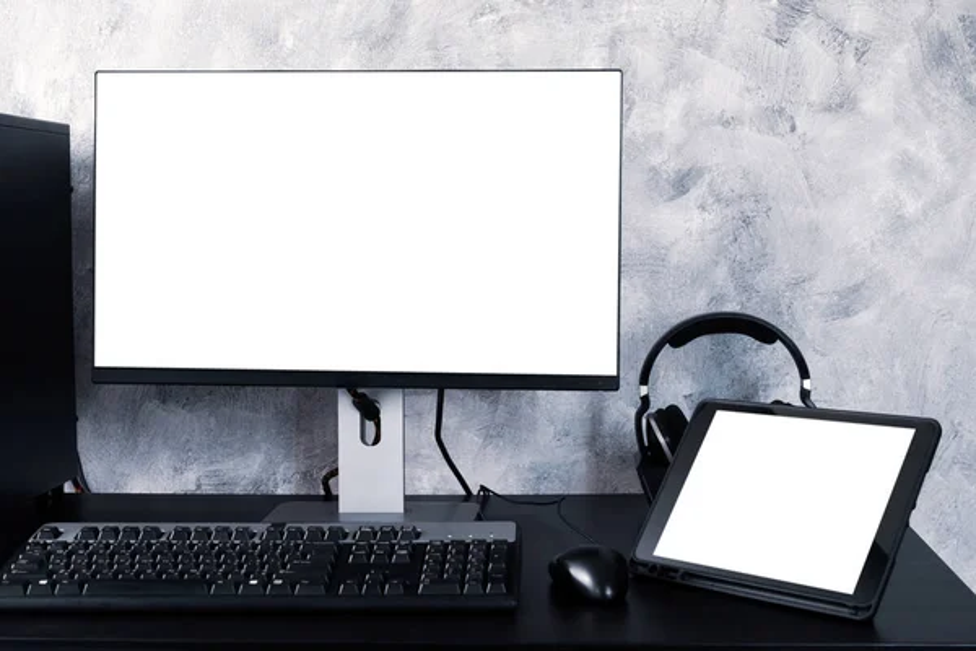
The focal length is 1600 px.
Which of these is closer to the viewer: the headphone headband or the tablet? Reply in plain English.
The tablet is nearer.
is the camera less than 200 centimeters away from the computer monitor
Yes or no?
Yes.
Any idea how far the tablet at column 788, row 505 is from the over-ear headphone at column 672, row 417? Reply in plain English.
About 23 centimeters.
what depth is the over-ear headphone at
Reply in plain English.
Roughly 163 centimeters.
